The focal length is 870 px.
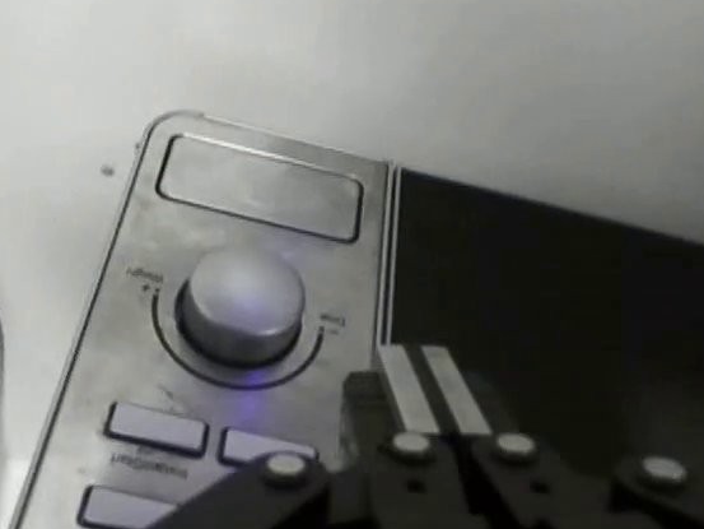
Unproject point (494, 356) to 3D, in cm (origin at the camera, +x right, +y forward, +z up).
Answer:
(3.8, 24.2, -2.5)

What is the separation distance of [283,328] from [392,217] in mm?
65

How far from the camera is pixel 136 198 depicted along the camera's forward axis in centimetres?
24.0

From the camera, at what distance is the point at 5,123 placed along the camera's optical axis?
11.57 inches

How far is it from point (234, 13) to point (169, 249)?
7.6cm

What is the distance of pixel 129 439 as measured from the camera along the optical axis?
193 mm

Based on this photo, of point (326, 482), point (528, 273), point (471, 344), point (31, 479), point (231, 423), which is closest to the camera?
point (326, 482)

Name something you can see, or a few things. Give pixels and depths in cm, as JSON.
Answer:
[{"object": "black door", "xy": [663, 351], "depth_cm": 26.1}, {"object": "round silver knob", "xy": [245, 301], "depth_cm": 21.5}, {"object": "wide rectangular button", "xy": [261, 189], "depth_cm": 25.5}, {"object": "control panel", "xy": [102, 376], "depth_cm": 20.2}]

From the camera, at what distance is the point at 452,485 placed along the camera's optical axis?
0.116 metres

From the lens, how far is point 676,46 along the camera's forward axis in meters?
0.260

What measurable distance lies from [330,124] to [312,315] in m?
0.080

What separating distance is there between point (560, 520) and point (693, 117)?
0.201 metres

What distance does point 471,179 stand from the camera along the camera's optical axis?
0.990 ft

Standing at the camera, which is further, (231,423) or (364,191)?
(364,191)

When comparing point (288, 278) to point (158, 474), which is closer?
point (158, 474)

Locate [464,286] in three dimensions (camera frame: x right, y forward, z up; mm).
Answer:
(31, 255, -6)

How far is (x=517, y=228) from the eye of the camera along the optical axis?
0.904 feet

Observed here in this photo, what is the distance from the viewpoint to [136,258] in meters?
0.227
